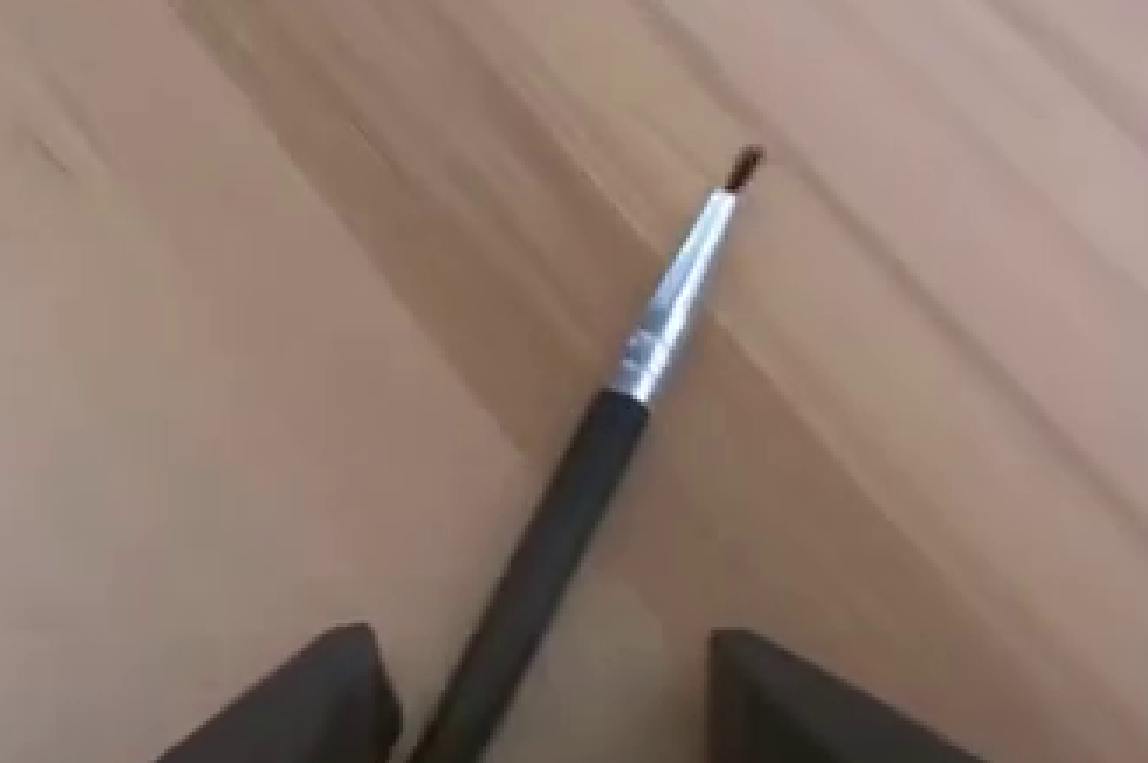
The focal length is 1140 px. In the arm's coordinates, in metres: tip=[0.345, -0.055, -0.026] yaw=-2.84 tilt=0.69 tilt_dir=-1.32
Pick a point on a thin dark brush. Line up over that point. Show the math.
Thin dark brush: at (617, 407)
Where the gripper would land: (544, 679)
Gap right in the picture ≈ 0.005 m
Gap up in the picture ≈ 0.024 m
Picture right, in the arm's axes = (cos(yaw), sin(yaw)) = (cos(-2.84), sin(-2.84)) = (-0.955, -0.297)
Picture up, in the arm's axes = (-sin(yaw), cos(yaw)) = (0.297, -0.955)
Move = gap right * picture right + gap up * picture up = 0.005 * (-0.955, -0.297) + 0.024 * (0.297, -0.955) = (0.002, -0.024) m
Goal = tip + move = (0.345, -0.055) + (0.002, -0.024) = (0.347, -0.079) m
Distance to move = sqrt(0.002^2 + (-0.024)^2) = 0.024 m
Lined up to begin with (within 0.02 m)? 0.024 >= 0.02, so no
